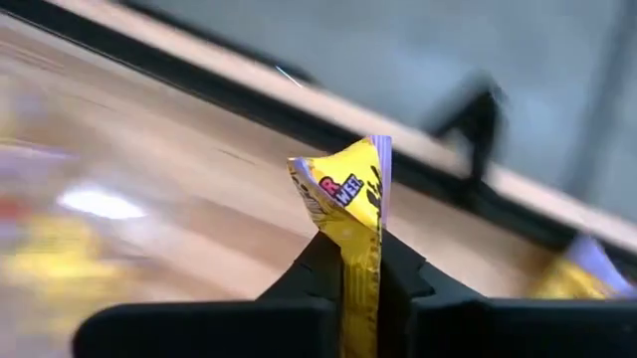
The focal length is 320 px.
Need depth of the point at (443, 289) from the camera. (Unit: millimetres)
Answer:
roughly 62 mm
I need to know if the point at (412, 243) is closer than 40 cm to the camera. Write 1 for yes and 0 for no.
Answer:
1
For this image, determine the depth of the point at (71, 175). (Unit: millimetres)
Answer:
roughly 233 mm
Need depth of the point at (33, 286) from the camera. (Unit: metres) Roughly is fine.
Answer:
roughly 0.22 m
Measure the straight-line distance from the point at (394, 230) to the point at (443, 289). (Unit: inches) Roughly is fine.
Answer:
roughly 7 in
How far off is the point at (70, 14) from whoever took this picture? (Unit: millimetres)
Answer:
roughly 243 mm
